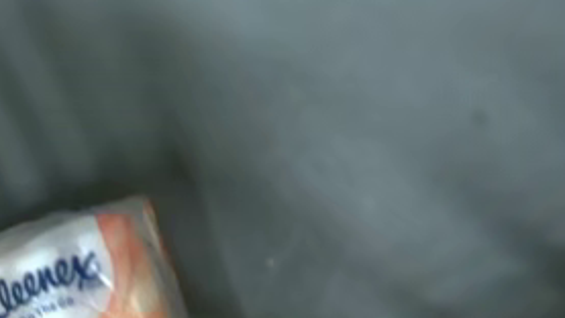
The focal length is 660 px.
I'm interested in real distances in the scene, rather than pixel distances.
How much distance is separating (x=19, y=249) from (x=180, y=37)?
6.5 centimetres

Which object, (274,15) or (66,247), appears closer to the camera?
(66,247)

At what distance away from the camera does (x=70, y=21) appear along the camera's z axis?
0.16 metres

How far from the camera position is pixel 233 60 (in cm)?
16.8

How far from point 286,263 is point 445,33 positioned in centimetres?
7.2

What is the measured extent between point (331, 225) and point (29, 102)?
0.276 feet

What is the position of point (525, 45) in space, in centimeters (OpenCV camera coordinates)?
(6.2, -2.9, 18.4)

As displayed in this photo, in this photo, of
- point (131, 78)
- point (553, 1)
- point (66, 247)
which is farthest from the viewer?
point (553, 1)

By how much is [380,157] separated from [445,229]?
2.6cm

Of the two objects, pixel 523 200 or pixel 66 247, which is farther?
pixel 523 200

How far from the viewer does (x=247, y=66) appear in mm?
169

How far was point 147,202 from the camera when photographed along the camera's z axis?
0.539ft

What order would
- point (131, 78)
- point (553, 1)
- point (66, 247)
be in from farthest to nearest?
point (553, 1) → point (131, 78) → point (66, 247)

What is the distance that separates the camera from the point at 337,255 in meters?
0.18

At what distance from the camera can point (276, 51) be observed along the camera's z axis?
170 millimetres

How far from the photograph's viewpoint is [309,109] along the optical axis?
0.17m

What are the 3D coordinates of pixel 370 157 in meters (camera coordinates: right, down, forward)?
(0.022, 0.000, 0.178)

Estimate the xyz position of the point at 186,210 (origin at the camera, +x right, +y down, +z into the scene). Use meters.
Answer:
(-0.025, 0.013, 0.170)

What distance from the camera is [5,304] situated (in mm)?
137

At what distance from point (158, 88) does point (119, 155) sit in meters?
0.02

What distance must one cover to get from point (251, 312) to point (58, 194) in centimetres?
6.0

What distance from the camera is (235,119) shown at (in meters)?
0.17

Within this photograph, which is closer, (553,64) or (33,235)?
(33,235)
